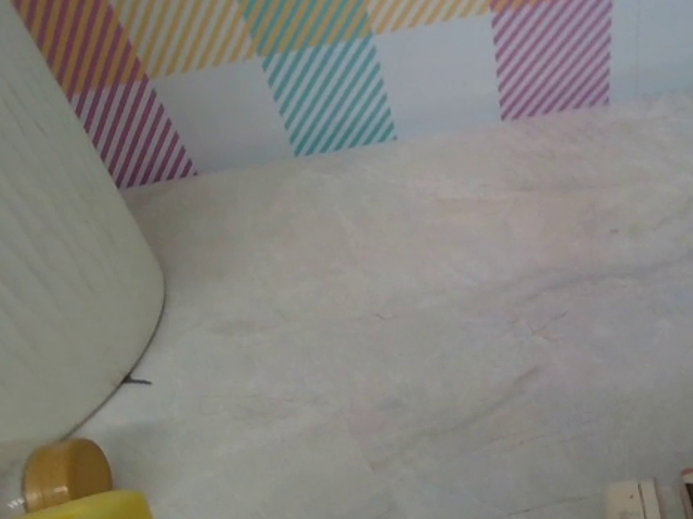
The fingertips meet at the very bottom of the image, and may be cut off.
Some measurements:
Straight-line range from the fingertips to the yellow cap: 8.7 inches.
